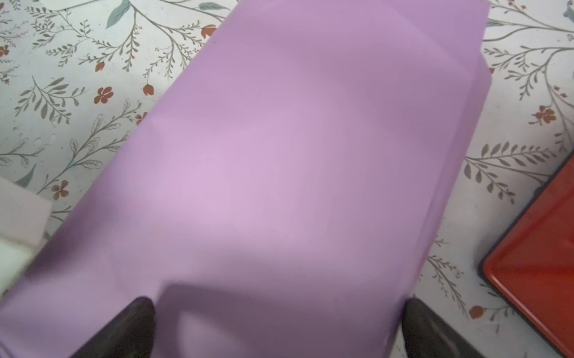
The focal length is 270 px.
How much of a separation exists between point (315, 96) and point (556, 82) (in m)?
0.22

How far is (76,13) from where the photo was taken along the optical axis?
25.5 centimetres

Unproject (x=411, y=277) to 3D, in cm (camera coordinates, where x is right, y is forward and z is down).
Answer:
(4.5, 10.1, 3.3)

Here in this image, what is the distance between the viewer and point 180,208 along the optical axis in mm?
106

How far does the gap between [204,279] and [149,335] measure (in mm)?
24

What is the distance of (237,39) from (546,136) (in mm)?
220

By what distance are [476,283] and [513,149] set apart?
0.09m

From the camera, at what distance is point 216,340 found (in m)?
0.10

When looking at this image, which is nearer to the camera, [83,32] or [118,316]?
[118,316]

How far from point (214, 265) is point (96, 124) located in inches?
7.32

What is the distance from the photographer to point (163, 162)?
0.359ft

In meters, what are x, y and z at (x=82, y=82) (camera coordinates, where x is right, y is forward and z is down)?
(-0.182, 0.228, -0.080)

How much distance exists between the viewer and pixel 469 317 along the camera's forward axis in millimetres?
162

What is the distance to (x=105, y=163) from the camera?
0.665 ft

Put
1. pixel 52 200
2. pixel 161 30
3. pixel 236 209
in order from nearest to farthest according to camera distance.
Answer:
1. pixel 236 209
2. pixel 52 200
3. pixel 161 30

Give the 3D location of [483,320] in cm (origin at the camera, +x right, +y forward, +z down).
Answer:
(11.1, 16.2, 7.4)

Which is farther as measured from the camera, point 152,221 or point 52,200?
point 52,200

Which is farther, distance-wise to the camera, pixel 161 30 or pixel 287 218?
pixel 161 30

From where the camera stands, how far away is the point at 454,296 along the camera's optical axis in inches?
6.54

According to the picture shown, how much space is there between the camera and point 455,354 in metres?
0.07

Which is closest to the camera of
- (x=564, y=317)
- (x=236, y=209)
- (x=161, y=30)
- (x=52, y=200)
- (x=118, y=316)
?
(x=118, y=316)

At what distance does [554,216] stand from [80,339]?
0.22 meters

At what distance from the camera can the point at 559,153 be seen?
0.19 metres
